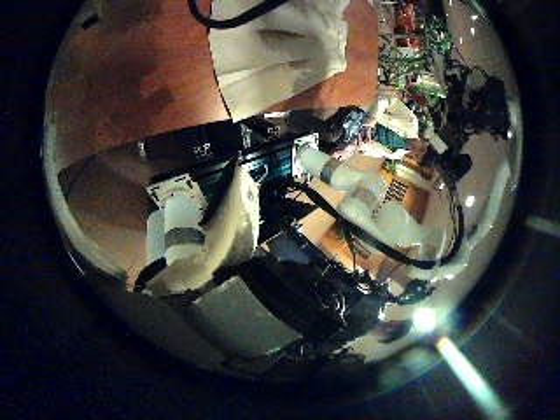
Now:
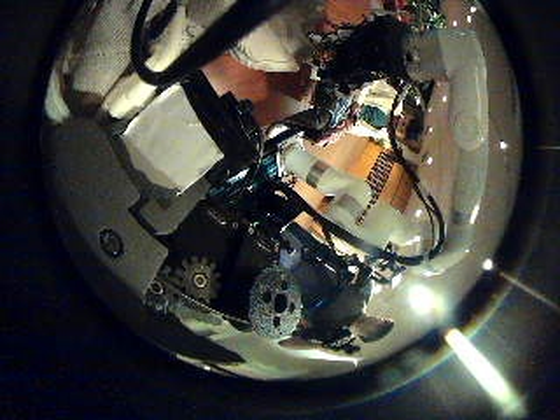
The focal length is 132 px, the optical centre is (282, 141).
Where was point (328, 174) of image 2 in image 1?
[341, 167]
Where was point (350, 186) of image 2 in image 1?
[364, 179]
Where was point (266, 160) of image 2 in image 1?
[280, 154]
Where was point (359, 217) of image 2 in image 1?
[374, 209]
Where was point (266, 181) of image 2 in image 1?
[281, 179]
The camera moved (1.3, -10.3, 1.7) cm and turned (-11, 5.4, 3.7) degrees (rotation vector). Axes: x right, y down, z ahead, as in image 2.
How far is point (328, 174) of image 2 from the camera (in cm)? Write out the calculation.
In image 1: (341, 167)
Lens distortion: small
With the camera's turn undone = (341, 167) rotated by (11, -5.4, -3.7) degrees = (326, 138)
Shift in y = 138 − 174 = -36 px
Pixels from centre = 138 − 141 = -3 px
Depth = (focal length × move down − pixels from centre × move ahead) / shift = (132 × (-10.3) − (-3) × 1.7) / (-36) = (-1359.6 − (-5.1)) / (-36) = -1354.5 / (-36) = 37.6 cm
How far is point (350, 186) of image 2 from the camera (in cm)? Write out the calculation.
In image 1: (364, 179)
Lens distortion: too large to triangulate
Estimated depth ≈ 33.8 cm
